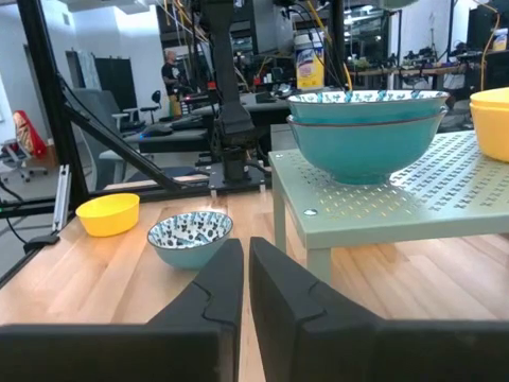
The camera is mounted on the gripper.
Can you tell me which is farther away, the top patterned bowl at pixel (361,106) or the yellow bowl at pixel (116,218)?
yellow bowl
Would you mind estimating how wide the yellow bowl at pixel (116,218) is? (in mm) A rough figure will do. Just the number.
103
